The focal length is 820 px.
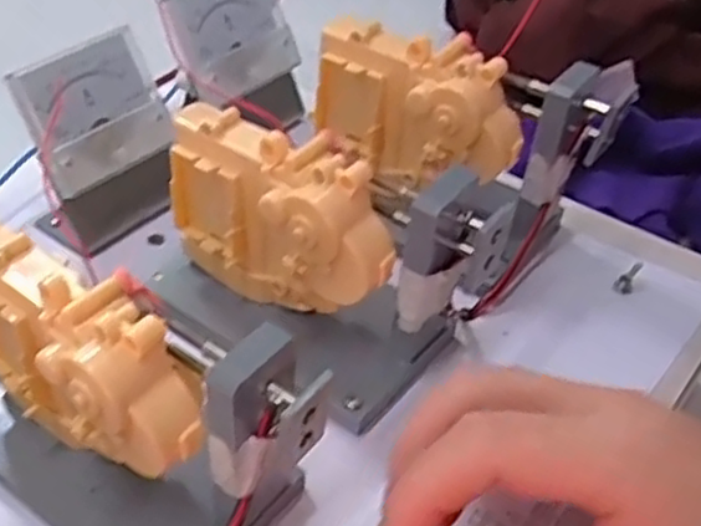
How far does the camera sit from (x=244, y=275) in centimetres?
33.6

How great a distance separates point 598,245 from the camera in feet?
1.324

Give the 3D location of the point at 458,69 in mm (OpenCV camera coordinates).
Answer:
(43, -78, 351)

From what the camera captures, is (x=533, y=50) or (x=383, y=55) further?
(x=533, y=50)

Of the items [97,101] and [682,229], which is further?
[682,229]

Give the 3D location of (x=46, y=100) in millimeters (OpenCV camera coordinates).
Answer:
(-129, -69, 345)

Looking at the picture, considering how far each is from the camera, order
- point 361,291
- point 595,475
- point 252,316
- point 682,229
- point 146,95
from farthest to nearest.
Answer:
point 682,229 > point 146,95 > point 252,316 > point 361,291 > point 595,475

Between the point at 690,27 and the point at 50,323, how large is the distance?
0.522 meters

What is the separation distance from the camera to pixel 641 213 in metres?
0.499

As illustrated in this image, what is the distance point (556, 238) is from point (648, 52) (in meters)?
0.266

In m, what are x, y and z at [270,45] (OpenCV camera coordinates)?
(-0.043, -0.112, 0.437)

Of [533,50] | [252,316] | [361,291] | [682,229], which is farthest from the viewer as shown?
[533,50]

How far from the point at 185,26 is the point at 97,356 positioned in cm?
22.7

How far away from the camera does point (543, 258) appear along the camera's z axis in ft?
1.275

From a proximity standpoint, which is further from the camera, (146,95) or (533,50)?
(533,50)

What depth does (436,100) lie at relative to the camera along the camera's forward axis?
0.350 meters

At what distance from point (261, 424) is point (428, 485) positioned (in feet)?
0.161

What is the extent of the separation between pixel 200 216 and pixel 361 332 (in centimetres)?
8.1

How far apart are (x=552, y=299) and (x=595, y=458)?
15.2 cm

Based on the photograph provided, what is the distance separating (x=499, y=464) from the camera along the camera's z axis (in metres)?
0.220

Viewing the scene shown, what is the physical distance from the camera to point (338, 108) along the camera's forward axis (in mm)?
393

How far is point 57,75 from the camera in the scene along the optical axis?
13.84 inches

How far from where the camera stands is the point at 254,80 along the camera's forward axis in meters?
0.430
